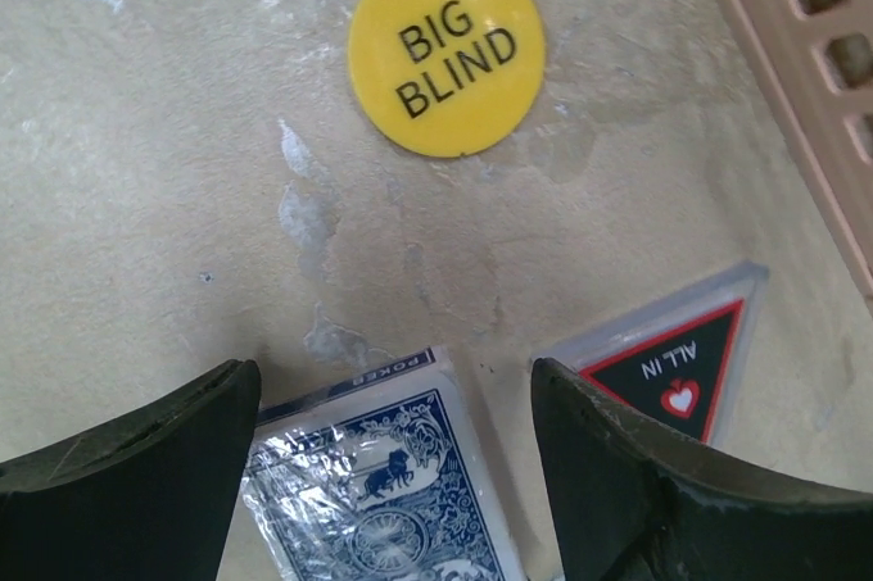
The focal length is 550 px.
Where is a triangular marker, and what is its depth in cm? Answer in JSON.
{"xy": [660, 357], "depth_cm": 15.9}
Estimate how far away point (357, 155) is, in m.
0.15
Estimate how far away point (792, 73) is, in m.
0.14
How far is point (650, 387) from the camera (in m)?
0.16
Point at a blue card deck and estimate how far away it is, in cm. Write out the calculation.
Location: (370, 496)
Edge pixels: (265, 536), (481, 461)
Size in the image = √((481 - 265)² + (536 - 461)²) = 229 px
True size ≈ 6.3 cm
Depth = focal length × true size / size in the image = 550 × 6.3 / 229 = 15.1 cm
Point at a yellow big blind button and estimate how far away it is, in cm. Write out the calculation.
Location: (446, 32)
Edge pixels: (348, 61), (543, 61)
Size in the image = 543 - 348 = 195 px
True size ≈ 4.9 cm
Depth = focal length × true size / size in the image = 550 × 4.9 / 195 = 13.8 cm
